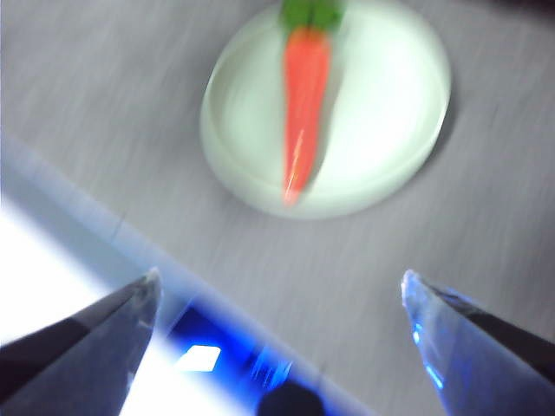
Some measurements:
Prompt: Quick one: in the hand's frame, is the carrot seen at (309, 19) up or down from the tool line, and how far, in centimeters? Use a full sentence.
Response: In the wrist view, the vertical jog that puts the tool tip in line with the carrot seen at (309, 19) is 10.0 centimeters up.

Prompt: Which direction along each gripper axis, and how far, to get the fingertips on the green plate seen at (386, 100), in centimeters? Use a full sentence.
Response: The move that takes the tool tip to the green plate, in its own frame, is 8.7 centimeters right, 3.7 centimeters up and 22.5 centimeters forward.

Prompt: fingertips to the carrot seen at (309, 19), forward component along the gripper's pointing direction only, in centimeters? Use a full sentence.
Response: The gripper's remaining advance to be level with the carrot seen at (309, 19) is 24.4 centimeters.

Prompt: My fingers vs the carrot seen at (309, 19): how far apart, left to right, in centimeters? Use a full sentence.
Response: The left/right displacement of the carrot seen at (309, 19) relative to the tool tip is 2.1 centimeters right.

